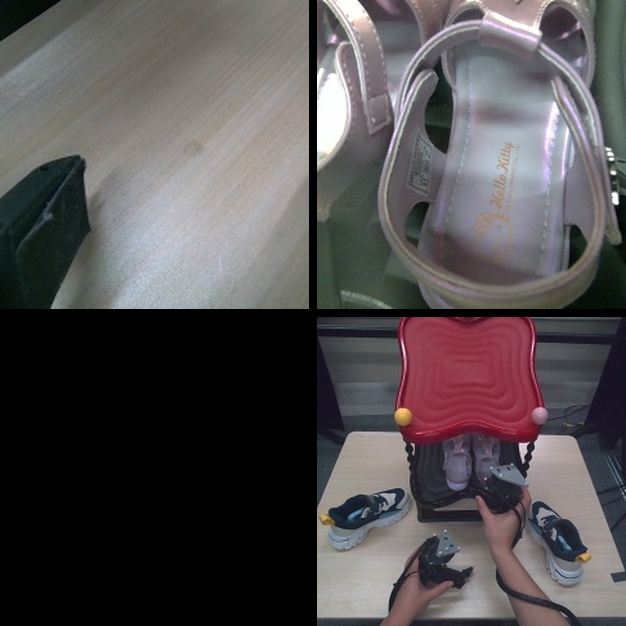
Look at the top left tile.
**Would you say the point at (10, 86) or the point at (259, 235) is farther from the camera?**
the point at (10, 86)

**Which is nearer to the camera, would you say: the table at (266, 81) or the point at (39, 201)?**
the point at (39, 201)

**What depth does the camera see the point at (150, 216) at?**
about 10.6 cm

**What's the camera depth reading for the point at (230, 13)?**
about 14.7 cm

